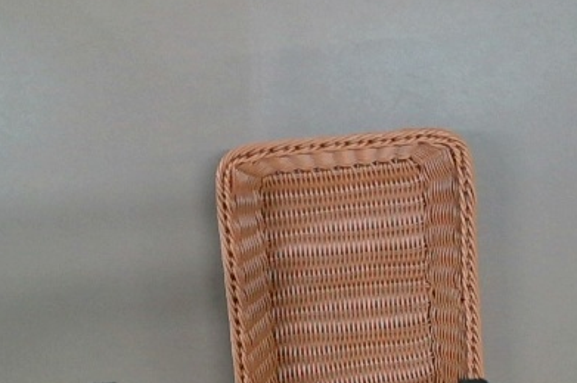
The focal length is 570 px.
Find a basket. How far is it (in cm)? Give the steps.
Position in the image: (349, 232)
Edge pixels: (230, 315), (477, 293)
Span in the image = √((477 - 230)² + (315 - 293)²) = 248 px
True span ≈ 24.1 cm
Distance from the camera = focal length × true span / span in the image = 570 × 24.1 / 248 = 55.4 cm
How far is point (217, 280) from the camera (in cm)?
60.4
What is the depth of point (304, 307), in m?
0.602
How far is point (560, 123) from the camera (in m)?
0.597
